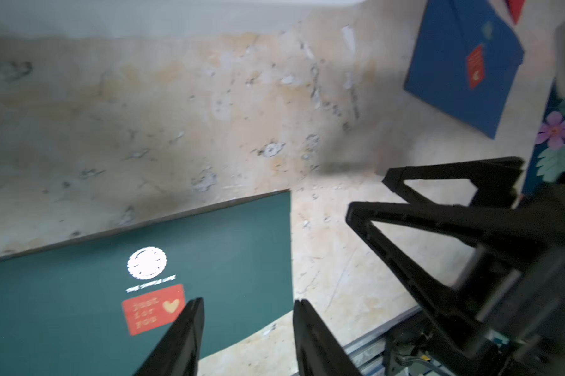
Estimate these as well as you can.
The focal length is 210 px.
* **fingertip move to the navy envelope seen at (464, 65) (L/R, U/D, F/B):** Right: 9 inches / up: 4 inches / forward: 8 inches
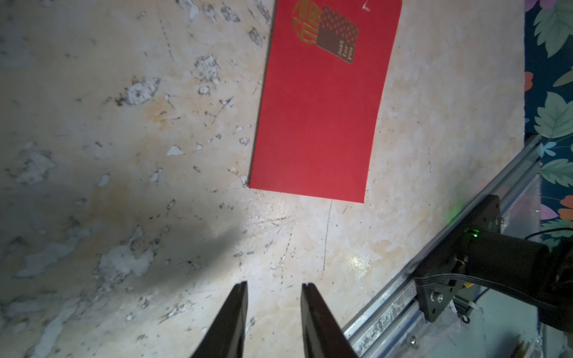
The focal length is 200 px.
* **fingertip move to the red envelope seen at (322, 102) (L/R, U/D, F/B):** Right: 1 inch / up: 3 inches / forward: 4 inches
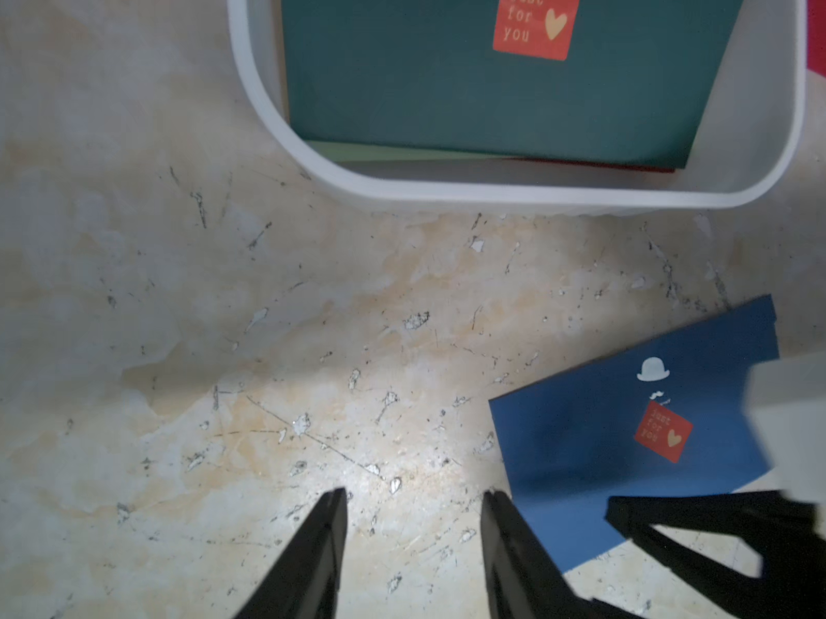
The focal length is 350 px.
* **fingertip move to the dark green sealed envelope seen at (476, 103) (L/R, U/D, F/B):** Right: 1 inch / up: 4 inches / forward: 5 inches
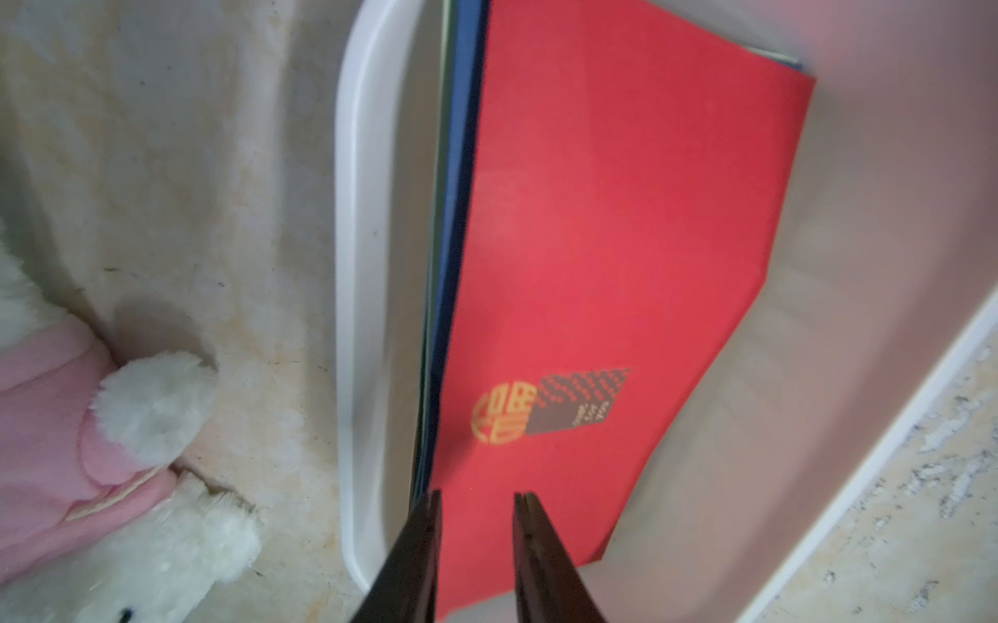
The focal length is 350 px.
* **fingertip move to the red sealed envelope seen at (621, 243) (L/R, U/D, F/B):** Right: 2 inches / up: 2 inches / forward: 2 inches
